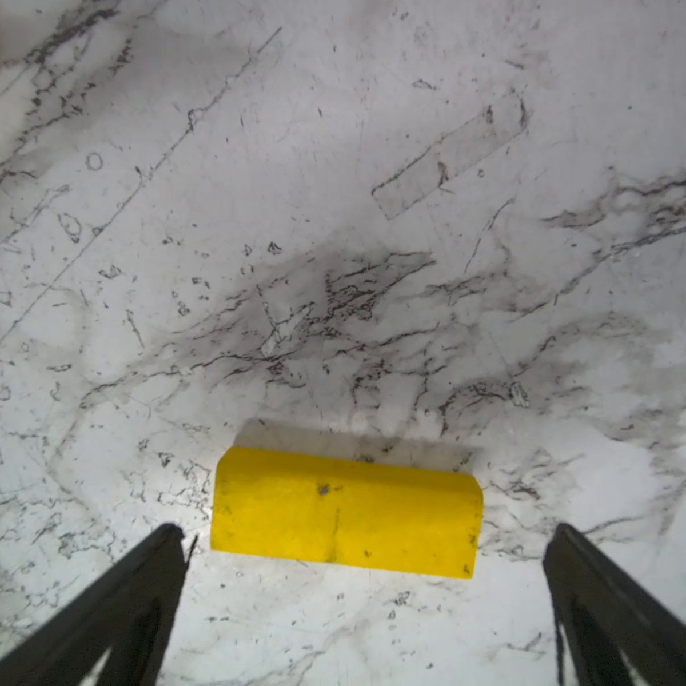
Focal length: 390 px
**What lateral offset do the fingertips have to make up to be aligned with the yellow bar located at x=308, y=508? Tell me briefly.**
It comes to 22 millimeters left.

